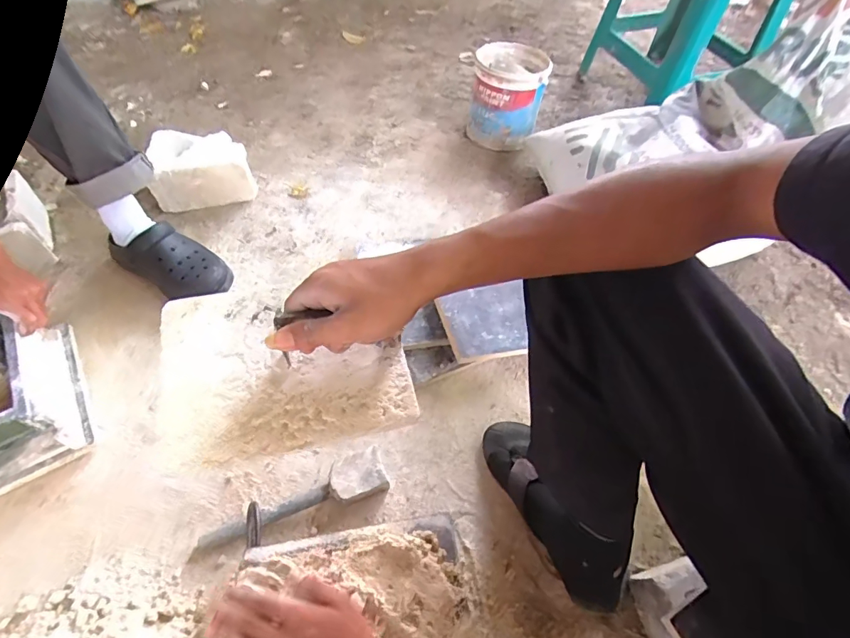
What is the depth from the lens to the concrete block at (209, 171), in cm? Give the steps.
Opposite edges: (148, 185), (257, 185)
Real span parallel to the image plane ≈ 24.2 cm
Apparent span = 257 - 148 = 109 px
Focal length ≈ 440 px
Depth = focal length * real span / apparent span = 440 * 24.2 / 109 = 97.7 cm
